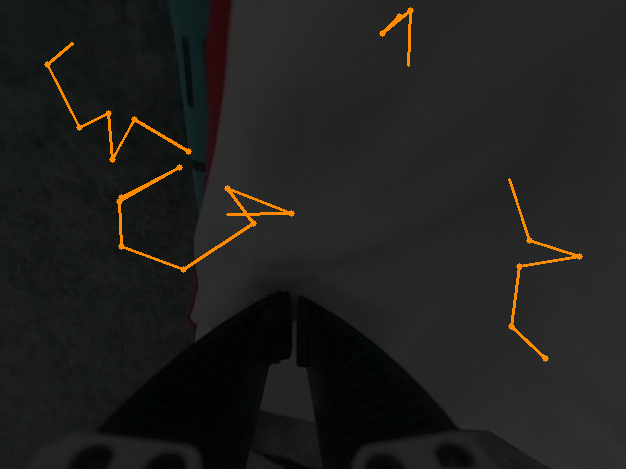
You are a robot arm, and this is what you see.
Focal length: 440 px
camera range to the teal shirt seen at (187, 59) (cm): 11.7
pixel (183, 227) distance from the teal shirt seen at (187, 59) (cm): 8.2
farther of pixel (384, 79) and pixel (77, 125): pixel (77, 125)
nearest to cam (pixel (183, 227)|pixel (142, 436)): pixel (142, 436)
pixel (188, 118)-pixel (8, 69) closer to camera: pixel (188, 118)
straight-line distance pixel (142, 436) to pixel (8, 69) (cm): 14.4
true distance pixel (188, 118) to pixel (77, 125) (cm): 6.6
